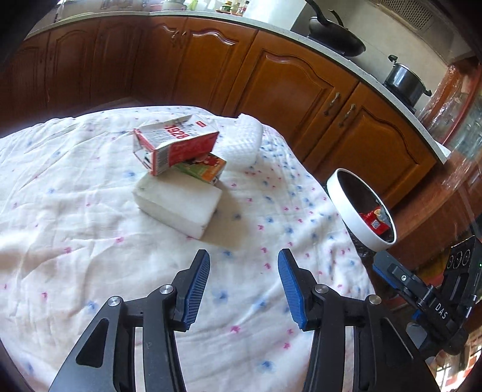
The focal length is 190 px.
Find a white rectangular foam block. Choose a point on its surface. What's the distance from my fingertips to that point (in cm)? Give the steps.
Where the fingertips would meet: at (242, 253), depth ≈ 13.1 cm
White rectangular foam block: at (178, 205), depth ≈ 16.1 cm
Ahead = object depth - fingertip depth = 16.1 - 13.1 = 3.0 cm
Right of the fingertips ≈ -5.8 cm
Down from the fingertips ≈ -3.5 cm
Total distance = √(ahead² + right² + down²) = √(3.0² + (-5.8)² + (-3.5)²) = 7.4 cm
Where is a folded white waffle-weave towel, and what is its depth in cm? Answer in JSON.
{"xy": [241, 139], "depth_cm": 24.3}
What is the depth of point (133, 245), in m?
0.146
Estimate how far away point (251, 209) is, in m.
0.229
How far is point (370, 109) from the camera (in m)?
0.498
